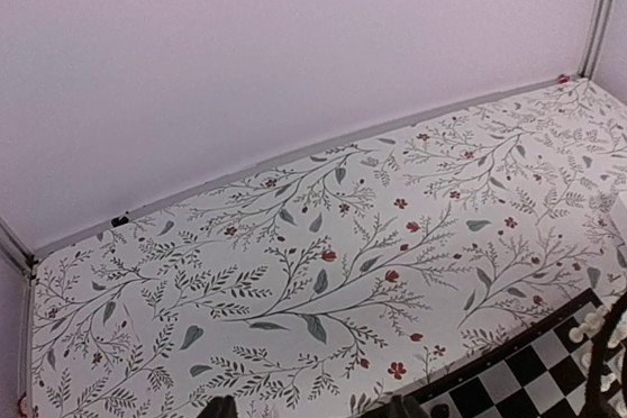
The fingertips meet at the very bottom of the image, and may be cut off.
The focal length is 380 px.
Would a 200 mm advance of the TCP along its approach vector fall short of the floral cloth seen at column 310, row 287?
yep
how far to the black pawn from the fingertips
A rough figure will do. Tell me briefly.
Roughly 244 mm.
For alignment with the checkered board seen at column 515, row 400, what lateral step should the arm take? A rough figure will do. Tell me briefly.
178 mm to the right, approximately.
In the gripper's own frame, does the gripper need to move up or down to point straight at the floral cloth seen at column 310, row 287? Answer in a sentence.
Shift down.
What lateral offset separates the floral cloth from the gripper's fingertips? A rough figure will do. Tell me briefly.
Roughly 2 mm to the left.
